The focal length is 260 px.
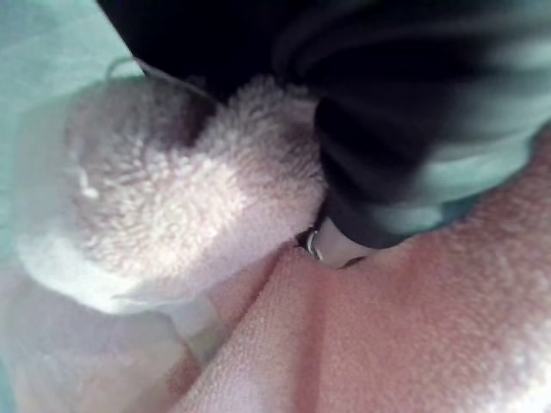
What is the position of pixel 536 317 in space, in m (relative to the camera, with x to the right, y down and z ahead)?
(0.060, 0.024, 0.061)

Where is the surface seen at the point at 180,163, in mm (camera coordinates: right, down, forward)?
(-26, -13, 66)

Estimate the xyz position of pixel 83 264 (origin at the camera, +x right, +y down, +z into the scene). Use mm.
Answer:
(-56, 14, 74)

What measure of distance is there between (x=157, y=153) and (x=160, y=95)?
1.5cm

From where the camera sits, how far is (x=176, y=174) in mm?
67

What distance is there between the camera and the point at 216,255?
7.7cm

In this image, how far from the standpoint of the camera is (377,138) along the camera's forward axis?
4.7 centimetres

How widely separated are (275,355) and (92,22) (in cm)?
20.9

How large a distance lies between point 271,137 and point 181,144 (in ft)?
0.075

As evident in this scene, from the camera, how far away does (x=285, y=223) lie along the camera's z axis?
0.074 meters

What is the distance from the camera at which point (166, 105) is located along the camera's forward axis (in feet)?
0.217

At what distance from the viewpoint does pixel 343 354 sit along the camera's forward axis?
0.078 metres

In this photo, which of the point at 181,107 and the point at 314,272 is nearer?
the point at 181,107

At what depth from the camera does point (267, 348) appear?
0.084 metres

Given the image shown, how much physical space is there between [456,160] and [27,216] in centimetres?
10.9

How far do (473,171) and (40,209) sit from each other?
10.7 cm

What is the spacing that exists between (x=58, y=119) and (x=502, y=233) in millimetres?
121

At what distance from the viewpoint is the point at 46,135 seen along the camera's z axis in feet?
0.252

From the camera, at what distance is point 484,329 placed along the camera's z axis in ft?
0.201
